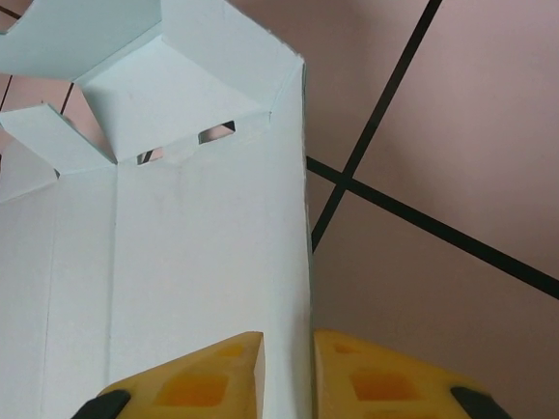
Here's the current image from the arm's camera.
range to the surface at (319, 73) = 134 mm
farther from viewpoint the surface at (487, 402) vs the surface at (462, 141) = The surface at (462, 141)
the surface at (19, 293) depth value = 226 mm
larger camera distance the surface at (13, 174) or the surface at (265, 301) = The surface at (13, 174)
camera range to the surface at (148, 79) = 162 mm
the surface at (19, 293) → the surface at (148, 79) length = 159 mm
